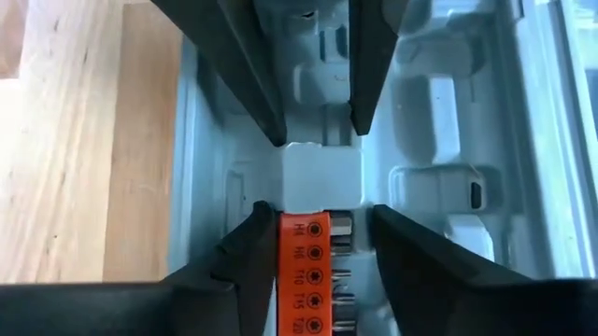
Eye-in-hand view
| finger-to-orange bit holder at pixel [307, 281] gap | 0.025 metres |
